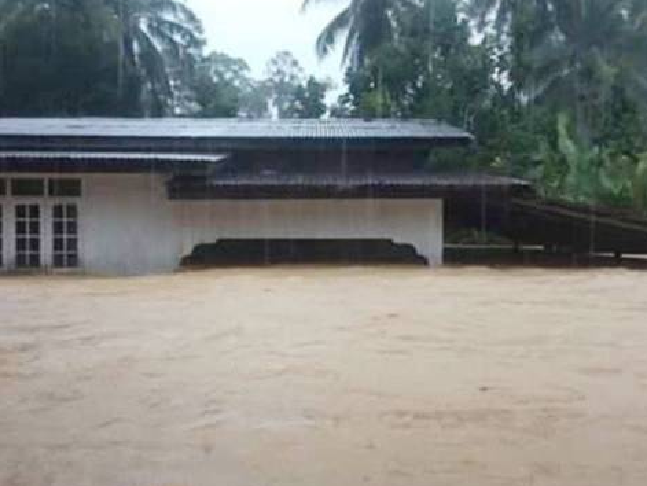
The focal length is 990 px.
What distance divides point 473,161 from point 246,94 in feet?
67.1

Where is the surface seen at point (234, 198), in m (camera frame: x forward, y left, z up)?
(18.72, 1.69, 0.84)

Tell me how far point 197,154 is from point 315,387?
1365cm

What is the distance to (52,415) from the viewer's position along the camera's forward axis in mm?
6044

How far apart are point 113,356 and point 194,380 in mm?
1376

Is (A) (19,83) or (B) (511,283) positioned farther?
(A) (19,83)

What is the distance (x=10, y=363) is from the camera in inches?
311

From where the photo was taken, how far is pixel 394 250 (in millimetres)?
19992

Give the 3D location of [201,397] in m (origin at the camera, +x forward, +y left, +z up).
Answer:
(6.56, 0.81, -1.02)

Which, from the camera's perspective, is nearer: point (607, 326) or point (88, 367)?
point (88, 367)

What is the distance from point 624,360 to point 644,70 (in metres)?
24.8

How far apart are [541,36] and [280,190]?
15209mm

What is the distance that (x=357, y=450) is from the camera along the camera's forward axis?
515 cm

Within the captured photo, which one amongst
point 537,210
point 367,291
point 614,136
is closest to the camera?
point 367,291

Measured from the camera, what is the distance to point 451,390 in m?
6.73

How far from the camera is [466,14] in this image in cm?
3108

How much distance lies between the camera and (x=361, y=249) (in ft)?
65.5

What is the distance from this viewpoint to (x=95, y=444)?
532 centimetres

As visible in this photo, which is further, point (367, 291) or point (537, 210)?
point (537, 210)

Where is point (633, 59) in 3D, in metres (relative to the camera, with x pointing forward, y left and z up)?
(30.23, -9.56, 5.65)

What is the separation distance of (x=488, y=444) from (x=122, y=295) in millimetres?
8793

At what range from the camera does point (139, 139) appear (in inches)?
801

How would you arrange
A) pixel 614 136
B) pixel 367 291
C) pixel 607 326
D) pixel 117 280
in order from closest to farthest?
1. pixel 607 326
2. pixel 367 291
3. pixel 117 280
4. pixel 614 136
